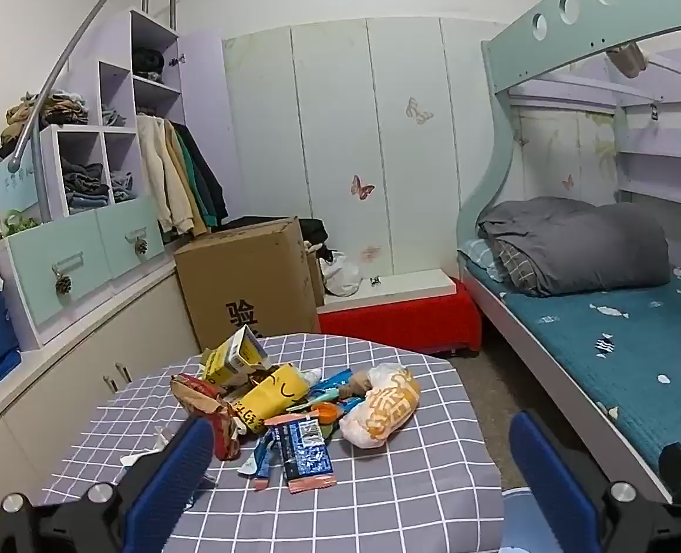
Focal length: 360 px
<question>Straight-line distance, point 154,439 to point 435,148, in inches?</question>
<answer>71.4 inches</answer>
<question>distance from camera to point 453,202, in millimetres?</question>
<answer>1873 millimetres</answer>
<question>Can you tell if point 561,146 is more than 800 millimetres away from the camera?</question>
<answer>yes</answer>
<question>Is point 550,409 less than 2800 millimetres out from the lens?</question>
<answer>yes</answer>
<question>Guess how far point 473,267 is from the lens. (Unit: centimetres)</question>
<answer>177.3 centimetres</answer>
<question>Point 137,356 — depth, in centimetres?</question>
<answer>95.7 centimetres</answer>
